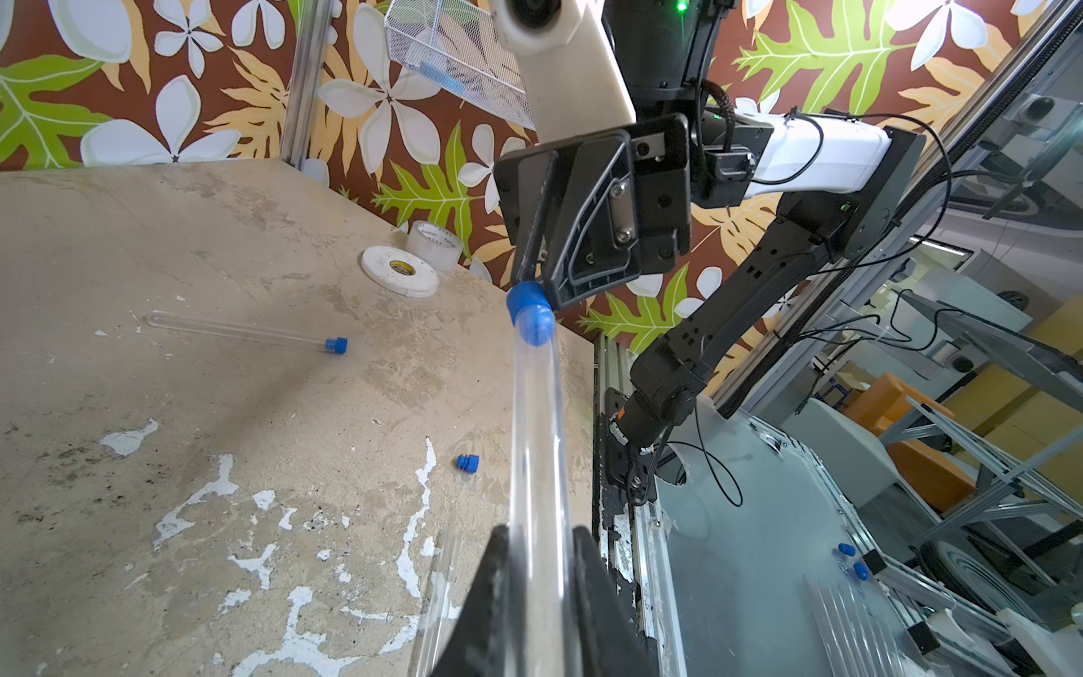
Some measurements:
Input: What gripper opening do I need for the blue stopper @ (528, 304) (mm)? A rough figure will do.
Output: 15
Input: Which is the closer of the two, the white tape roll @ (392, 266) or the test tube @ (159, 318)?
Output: test tube
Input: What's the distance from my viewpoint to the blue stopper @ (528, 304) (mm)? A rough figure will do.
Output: 138
